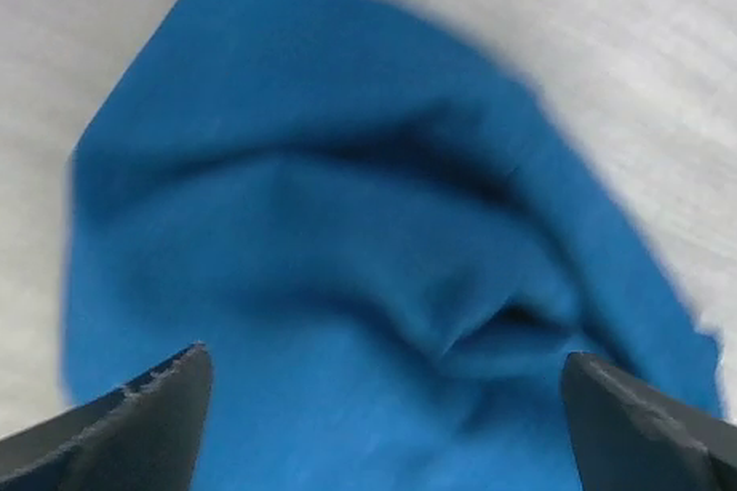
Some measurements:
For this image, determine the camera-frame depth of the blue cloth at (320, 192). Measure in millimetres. The camera is 179 mm from the blue cloth at (320, 192).
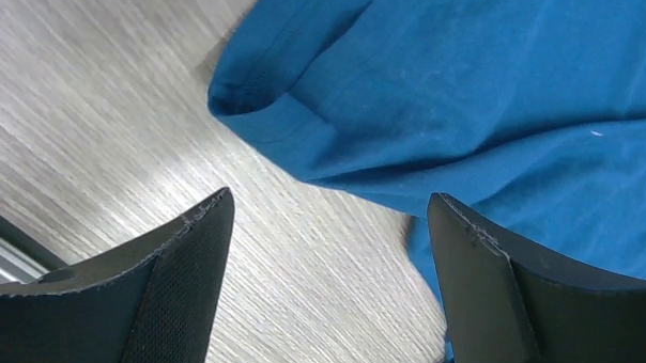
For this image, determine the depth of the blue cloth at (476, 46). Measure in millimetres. The camera is 250 mm from the blue cloth at (476, 46).
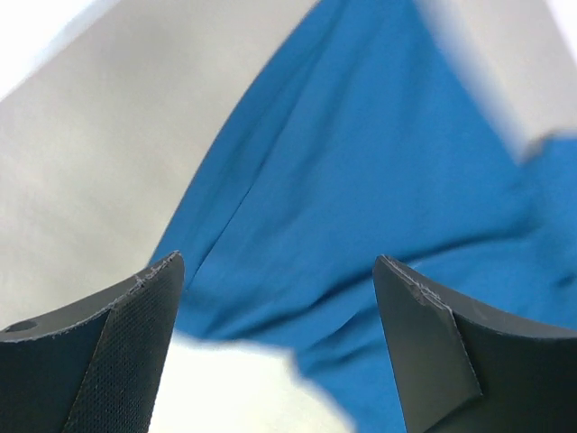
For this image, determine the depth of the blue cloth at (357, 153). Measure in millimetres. The camera is 347 mm from the blue cloth at (357, 153).
